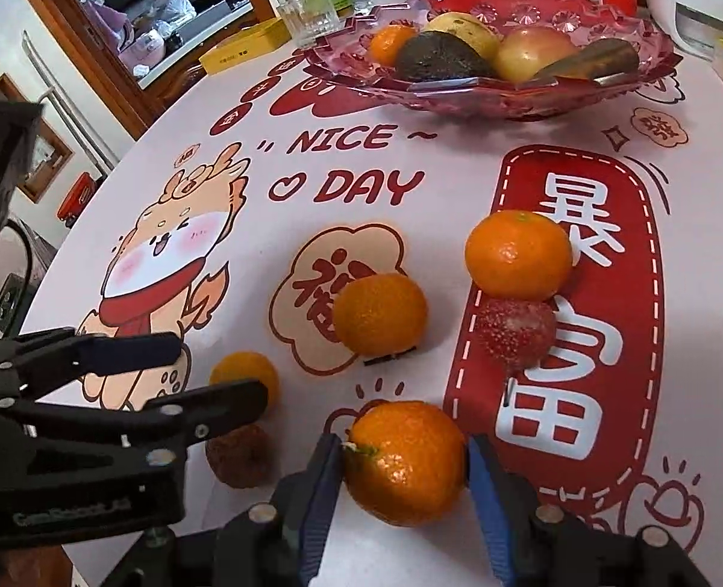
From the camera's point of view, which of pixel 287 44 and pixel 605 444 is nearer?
pixel 605 444

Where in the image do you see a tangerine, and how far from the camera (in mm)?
[406,462], 102 mm

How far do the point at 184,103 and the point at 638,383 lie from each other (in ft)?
2.397

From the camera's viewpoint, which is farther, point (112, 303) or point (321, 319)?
point (112, 303)

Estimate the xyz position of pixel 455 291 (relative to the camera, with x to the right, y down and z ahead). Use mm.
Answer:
(45, -2, 171)

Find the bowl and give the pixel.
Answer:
(638, 62)

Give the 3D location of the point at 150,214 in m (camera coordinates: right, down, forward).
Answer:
(-0.223, -0.090, 0.337)

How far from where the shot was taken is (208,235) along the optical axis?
10.56 inches

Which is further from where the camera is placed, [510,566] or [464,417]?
[464,417]

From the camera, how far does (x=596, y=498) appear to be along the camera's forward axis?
10.3cm

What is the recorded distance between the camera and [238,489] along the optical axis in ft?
0.505

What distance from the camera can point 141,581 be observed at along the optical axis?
0.049m

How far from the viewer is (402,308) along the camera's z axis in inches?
5.55

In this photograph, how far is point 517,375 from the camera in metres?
0.140

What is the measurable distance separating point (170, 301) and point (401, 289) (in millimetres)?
187

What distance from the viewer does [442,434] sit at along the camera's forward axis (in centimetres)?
10.8

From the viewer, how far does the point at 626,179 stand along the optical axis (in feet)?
0.572

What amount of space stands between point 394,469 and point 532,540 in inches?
1.98

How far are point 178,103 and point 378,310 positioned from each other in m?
0.682
